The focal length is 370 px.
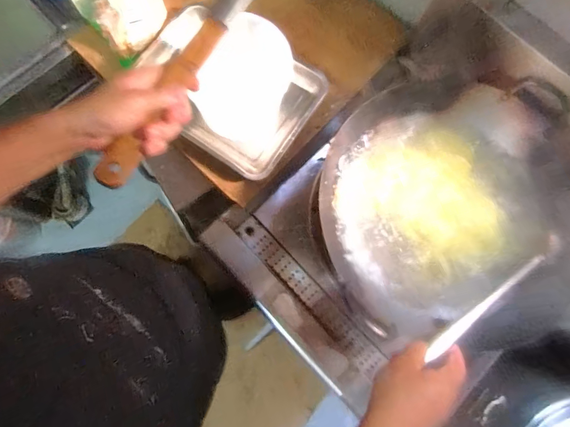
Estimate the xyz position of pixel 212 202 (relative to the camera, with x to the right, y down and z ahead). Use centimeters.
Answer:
(-16.5, -2.7, 82.3)

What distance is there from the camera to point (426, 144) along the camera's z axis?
75.3 centimetres

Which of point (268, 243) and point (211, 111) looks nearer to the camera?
point (211, 111)

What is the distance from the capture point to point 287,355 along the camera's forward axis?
141.8cm

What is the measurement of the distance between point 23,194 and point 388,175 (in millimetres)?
1339

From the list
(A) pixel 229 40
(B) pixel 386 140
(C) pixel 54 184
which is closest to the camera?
(A) pixel 229 40

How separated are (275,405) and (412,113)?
1263 mm

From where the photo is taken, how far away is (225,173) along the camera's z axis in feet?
2.601

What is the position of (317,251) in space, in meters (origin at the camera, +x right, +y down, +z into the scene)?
(0.071, 0.083, 0.859)

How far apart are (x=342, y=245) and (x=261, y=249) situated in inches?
8.04

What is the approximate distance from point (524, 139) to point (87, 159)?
4.809 ft

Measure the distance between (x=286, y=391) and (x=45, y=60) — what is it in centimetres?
140.4

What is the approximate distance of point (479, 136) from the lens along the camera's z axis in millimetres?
731

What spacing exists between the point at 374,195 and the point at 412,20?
443 mm

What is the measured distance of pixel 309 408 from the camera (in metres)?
1.459

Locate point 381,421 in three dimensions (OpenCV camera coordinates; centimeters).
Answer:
(11.2, 24.3, 47.0)

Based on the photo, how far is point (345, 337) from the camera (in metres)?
0.834

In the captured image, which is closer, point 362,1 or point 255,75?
point 255,75

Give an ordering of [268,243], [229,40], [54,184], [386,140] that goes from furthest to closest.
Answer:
1. [54,184]
2. [268,243]
3. [386,140]
4. [229,40]

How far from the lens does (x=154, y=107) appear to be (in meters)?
0.413

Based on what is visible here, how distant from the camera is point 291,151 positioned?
0.826m

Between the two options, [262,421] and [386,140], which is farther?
[262,421]

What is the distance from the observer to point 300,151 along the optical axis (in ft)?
2.708
